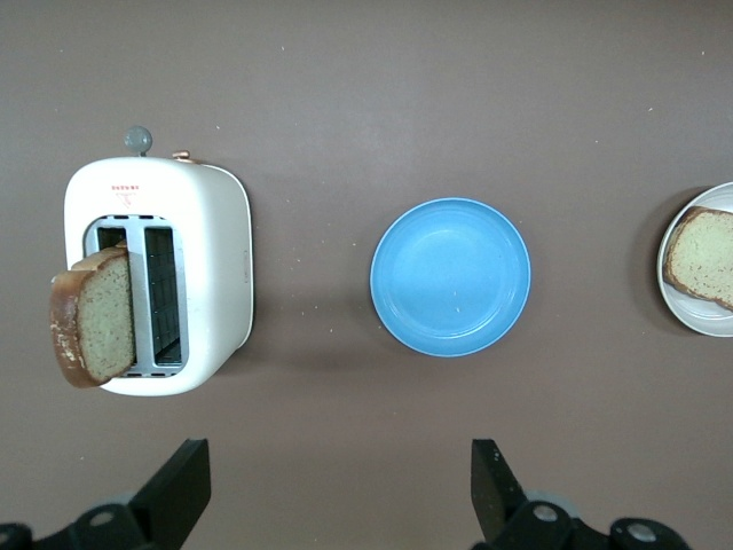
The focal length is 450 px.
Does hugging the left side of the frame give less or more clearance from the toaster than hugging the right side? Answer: Less.
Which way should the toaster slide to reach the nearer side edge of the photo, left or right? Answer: Left.
